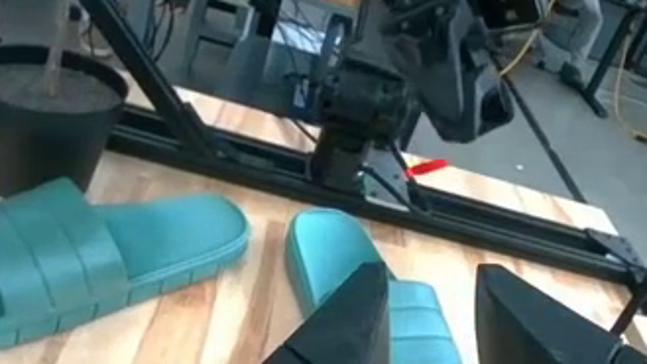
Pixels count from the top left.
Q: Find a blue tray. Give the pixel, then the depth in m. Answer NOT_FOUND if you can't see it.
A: NOT_FOUND
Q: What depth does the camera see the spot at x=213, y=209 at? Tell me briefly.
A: Estimated at 0.559 m.
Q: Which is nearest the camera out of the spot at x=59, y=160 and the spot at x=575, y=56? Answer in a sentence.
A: That would be the spot at x=59, y=160.
